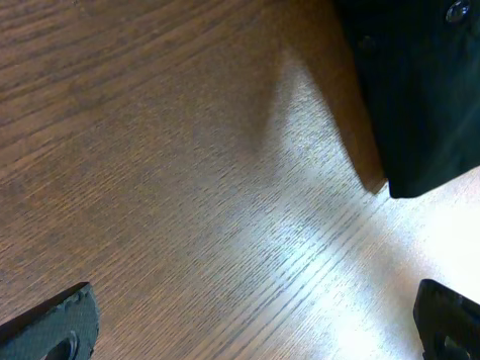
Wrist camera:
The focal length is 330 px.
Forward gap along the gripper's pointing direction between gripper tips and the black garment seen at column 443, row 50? The black garment seen at column 443, row 50 is 0.136 m ahead.
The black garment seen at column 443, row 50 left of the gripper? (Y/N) N
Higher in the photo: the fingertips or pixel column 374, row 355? In the photo, the fingertips appear higher than pixel column 374, row 355.
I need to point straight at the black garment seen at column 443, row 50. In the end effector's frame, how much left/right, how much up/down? Shift 0.110 m right and 0.058 m up.
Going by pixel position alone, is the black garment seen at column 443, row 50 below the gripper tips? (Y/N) N.
